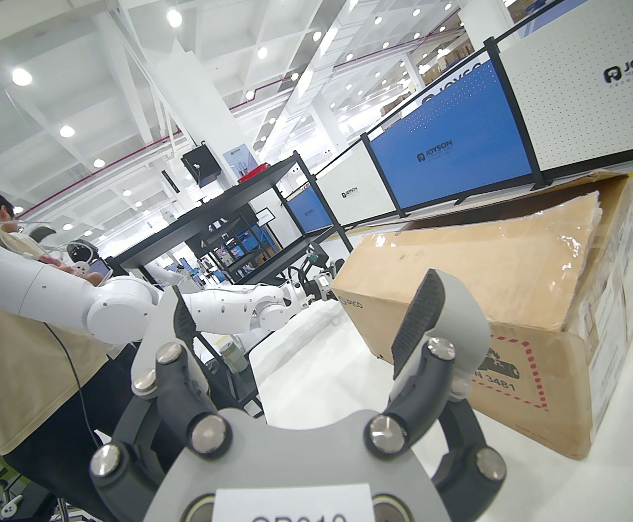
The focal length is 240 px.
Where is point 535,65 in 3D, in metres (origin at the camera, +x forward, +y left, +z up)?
(1.420, -1.587, 1.357)

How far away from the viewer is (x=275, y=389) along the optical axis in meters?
0.520

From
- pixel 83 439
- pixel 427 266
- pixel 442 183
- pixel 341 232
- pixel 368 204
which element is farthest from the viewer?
pixel 368 204

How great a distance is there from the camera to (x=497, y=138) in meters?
1.894

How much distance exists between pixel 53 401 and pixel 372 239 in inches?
31.89

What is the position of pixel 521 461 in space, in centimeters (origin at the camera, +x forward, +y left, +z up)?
(21.0, -21.1, -19.1)

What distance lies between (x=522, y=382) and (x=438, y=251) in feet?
0.464

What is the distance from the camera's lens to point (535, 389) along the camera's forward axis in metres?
0.182

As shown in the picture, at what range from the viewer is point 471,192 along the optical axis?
7.666 feet

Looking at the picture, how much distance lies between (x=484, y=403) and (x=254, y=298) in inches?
17.59

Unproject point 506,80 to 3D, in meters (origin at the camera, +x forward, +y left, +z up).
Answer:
(1.619, -1.521, 1.369)

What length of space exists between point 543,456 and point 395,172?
3.090m

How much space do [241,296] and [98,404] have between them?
517mm

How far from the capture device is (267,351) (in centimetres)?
67.9

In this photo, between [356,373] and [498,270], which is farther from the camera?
[356,373]

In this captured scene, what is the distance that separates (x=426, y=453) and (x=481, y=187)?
8.820 feet

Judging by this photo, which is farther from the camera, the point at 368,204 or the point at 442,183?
the point at 368,204

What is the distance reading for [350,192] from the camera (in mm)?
3667

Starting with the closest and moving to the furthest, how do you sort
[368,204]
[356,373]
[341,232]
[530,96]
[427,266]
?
[427,266], [356,373], [341,232], [530,96], [368,204]

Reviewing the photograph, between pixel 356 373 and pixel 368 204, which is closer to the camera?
pixel 356 373

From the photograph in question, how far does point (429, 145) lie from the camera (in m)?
2.381

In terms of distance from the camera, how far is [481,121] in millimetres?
1913

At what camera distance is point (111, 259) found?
0.706m
